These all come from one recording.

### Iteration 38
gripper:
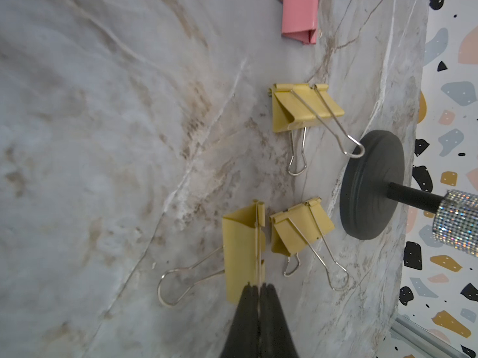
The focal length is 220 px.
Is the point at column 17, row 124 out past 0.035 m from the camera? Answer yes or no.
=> Yes.
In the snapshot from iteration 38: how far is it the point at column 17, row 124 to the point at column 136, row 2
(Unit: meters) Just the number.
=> 0.059
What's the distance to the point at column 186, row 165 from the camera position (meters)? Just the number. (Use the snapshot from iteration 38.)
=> 0.113

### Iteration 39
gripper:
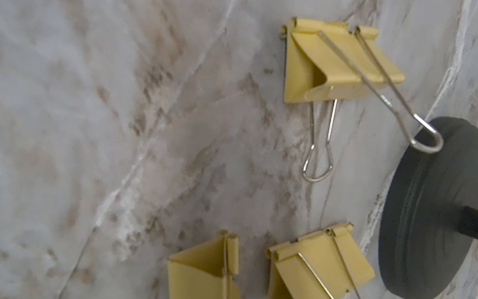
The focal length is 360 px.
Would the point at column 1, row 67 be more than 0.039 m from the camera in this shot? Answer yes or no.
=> Yes.
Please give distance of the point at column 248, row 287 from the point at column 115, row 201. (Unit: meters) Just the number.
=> 0.069

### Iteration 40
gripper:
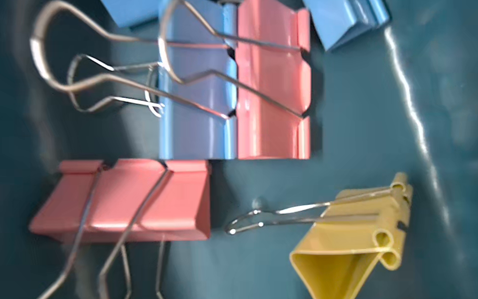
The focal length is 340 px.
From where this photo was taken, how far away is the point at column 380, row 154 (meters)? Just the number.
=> 0.122

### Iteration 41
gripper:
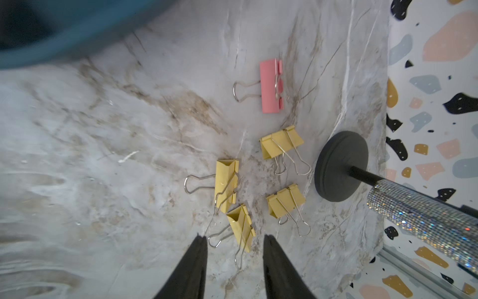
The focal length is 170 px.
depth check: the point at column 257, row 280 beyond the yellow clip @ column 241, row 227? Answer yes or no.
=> Yes.
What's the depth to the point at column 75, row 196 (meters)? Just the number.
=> 0.140
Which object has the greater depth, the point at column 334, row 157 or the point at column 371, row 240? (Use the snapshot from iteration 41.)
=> point at column 371, row 240
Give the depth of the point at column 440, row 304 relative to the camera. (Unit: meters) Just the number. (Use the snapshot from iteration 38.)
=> 0.378
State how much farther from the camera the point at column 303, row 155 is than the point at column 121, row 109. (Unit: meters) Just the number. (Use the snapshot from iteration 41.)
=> 0.104
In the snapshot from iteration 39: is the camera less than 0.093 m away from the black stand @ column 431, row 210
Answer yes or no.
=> No.
